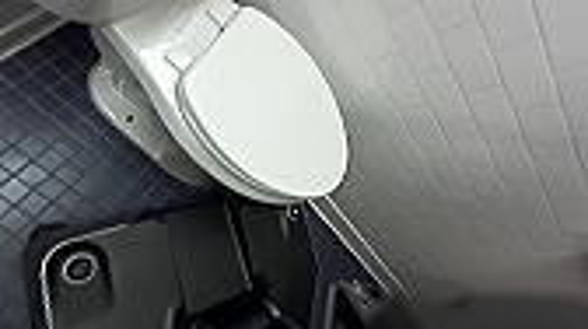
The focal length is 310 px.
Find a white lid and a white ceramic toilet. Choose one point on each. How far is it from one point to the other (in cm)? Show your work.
White lid: at (260, 106), depth ≈ 65.2 cm
White ceramic toilet: at (208, 85), depth ≈ 58.1 cm
Difference in the image plane ≈ 9.4 cm
Depth difference = 65.2 - 58.1 = 7.1 cm
Total distance = sqrt(difference in the image plane^2 + depth difference^2) = sqrt(9.4^2 + 7.1^2) = 11.8 cm
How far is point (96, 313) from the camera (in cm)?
56.7
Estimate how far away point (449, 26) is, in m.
0.589
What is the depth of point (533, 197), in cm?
76.5
